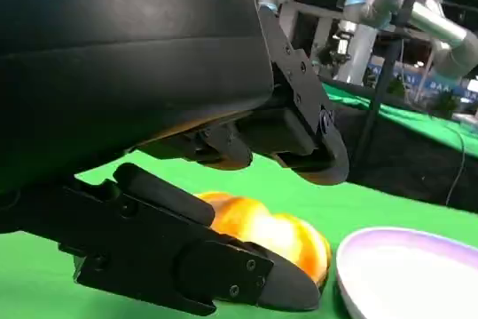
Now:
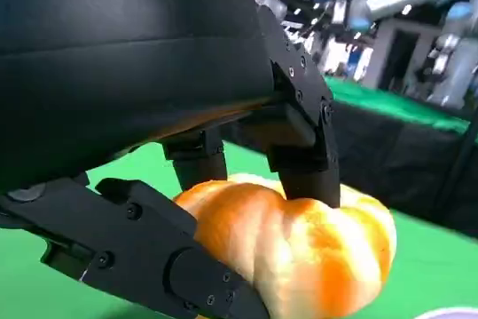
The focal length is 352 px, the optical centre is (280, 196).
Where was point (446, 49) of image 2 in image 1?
[346, 33]
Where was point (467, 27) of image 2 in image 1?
[362, 14]
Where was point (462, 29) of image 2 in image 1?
[358, 16]
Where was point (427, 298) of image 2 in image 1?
[356, 230]
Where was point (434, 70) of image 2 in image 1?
[338, 52]
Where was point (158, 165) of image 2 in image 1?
hidden
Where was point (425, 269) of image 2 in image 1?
[351, 212]
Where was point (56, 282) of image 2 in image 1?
hidden
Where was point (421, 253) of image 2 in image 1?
[346, 202]
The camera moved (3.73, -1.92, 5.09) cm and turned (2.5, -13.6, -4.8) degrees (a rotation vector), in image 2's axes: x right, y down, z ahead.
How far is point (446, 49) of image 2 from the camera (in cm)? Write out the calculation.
Match in image 1: (346, 33)
Lens distortion: small
Corrected for the turn = (346, 33) rotated by (-2.5, 13.6, 4.8) degrees = (450, 49)
Parallax in x = 450 - 446 = 4 px, too small to triangulate
Estimated depth ≈ 128.2 cm
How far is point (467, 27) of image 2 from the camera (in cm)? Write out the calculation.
Match in image 1: (362, 14)
Lens distortion: small
Corrected for the turn = (362, 14) rotated by (-2.5, 13.6, 4.8) degrees = (470, 29)
Parallax in x = 470 - 467 = 3 px, too small to triangulate
Estimated depth ≈ 124.0 cm
